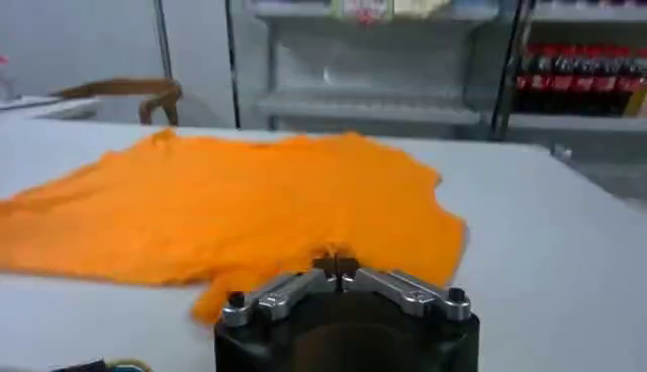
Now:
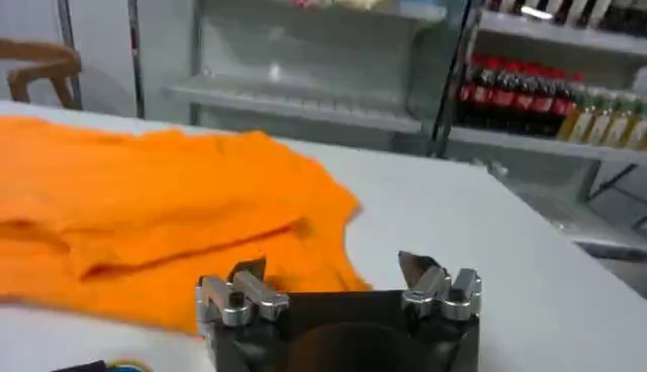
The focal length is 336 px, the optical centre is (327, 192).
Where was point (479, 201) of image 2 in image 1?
[533, 172]
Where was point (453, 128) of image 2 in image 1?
[512, 117]
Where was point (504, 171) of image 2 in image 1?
[569, 152]
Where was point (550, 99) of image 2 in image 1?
[613, 78]
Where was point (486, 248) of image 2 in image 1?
[537, 200]
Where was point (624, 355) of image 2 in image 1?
[630, 253]
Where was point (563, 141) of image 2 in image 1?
[631, 118]
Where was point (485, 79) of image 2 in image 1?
[542, 66]
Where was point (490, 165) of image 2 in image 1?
[553, 148]
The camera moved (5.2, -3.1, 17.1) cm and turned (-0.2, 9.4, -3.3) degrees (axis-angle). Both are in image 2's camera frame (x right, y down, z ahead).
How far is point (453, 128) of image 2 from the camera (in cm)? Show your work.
Same point in image 1: (512, 117)
Lens distortion: small
With the camera's turn undone = (512, 117) rotated by (0.2, -9.4, 3.3) degrees = (449, 130)
Shift in x = 449 - 453 = -4 px, too small to triangulate
Estimated depth: about 113.4 cm
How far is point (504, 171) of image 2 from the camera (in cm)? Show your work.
Same point in image 1: (569, 152)
Lens distortion: small
With the camera's turn undone = (569, 152) rotated by (0.2, -9.4, 3.3) degrees = (495, 166)
Shift in x = 495 - 504 = -9 px, too small to triangulate
Estimated depth: about 123.3 cm
